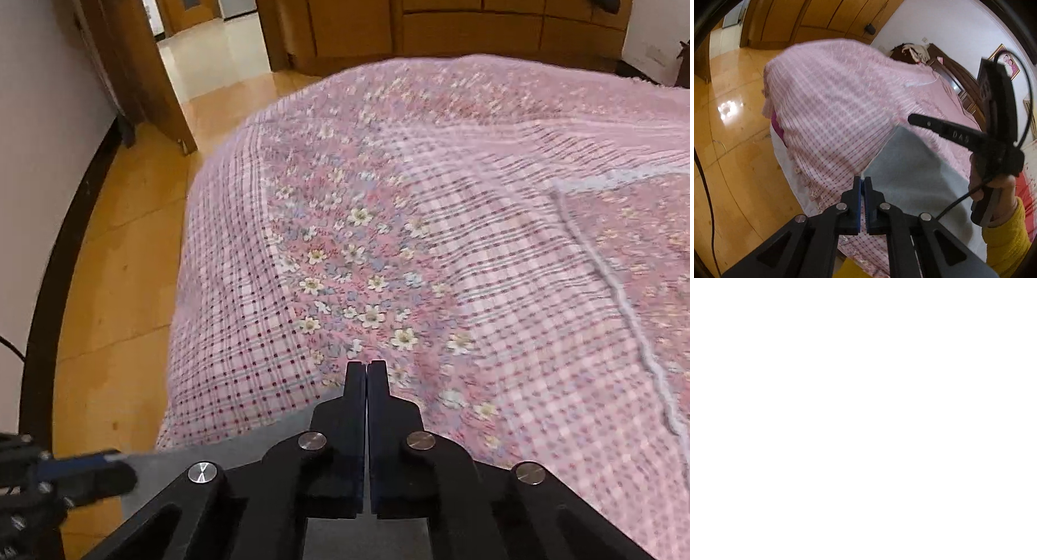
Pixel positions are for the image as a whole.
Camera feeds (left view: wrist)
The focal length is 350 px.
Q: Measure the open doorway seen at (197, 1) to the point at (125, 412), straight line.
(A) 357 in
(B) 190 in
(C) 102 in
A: B
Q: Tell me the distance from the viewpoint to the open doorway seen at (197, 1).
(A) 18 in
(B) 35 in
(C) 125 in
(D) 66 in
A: C
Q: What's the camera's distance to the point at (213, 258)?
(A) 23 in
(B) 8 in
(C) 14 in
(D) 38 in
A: B
